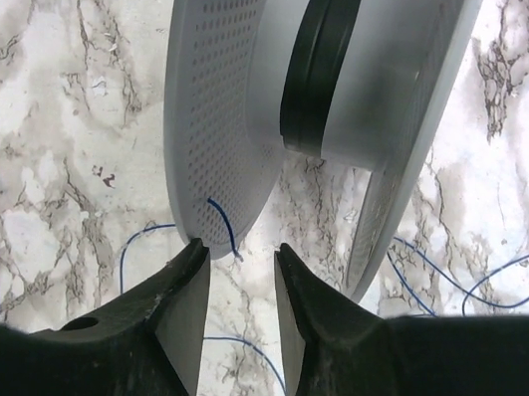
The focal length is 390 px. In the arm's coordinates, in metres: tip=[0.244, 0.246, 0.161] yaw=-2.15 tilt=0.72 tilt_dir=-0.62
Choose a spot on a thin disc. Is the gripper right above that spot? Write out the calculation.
Thin disc: pixel (213, 160)
Where the gripper would land: (241, 230)
Offset right in the picture ≈ -0.009 m
Offset up in the picture ≈ 0.035 m
Picture right, in the arm's axes = (cos(yaw), sin(yaw)) = (cos(-2.15), sin(-2.15)) = (-0.547, -0.837)
Picture up, in the arm's axes = (-sin(yaw), cos(yaw)) = (0.837, -0.547)
Move = offset right × picture right + offset up × picture up = -0.009 × (-0.547, -0.837) + 0.035 × (0.837, -0.547) = (0.034, -0.012) m
New position = tip + move = (0.244, 0.246) + (0.034, -0.012) = (0.278, 0.234) m
Length of the move = √(0.034² + (-0.012)²) = 0.036 m
Lined up (within 0.02 m)? 0.036 ≥ 0.02, so no
